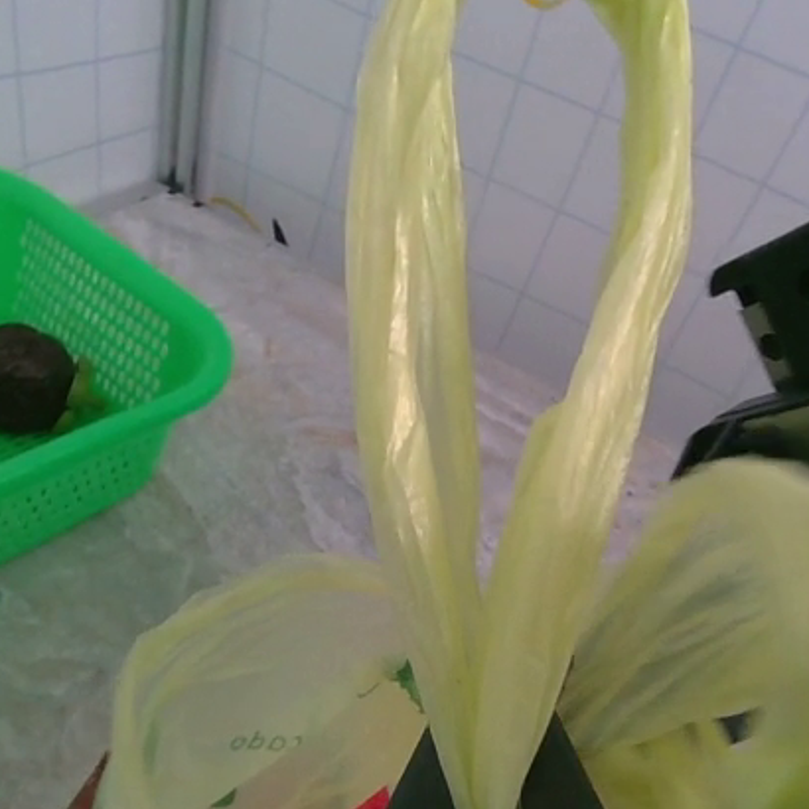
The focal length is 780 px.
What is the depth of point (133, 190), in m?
0.718
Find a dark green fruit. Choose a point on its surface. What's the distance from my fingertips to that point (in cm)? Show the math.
Where the fingertips would meet: at (492, 704), depth ≈ 9.6 cm
Dark green fruit: at (20, 383), depth ≈ 41.7 cm
Forward = object depth - fingertip depth = 41.7 - 9.6 = 32.1 cm
Right of the fingertips ≈ -25.2 cm
Down from the fingertips ≈ -6.2 cm
Total distance = √(forward² + right² + down²) = √(32.1² + (-25.2)² + (-6.2)²) = 41.3 cm
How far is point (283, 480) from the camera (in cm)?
49.1
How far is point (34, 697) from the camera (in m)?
0.346
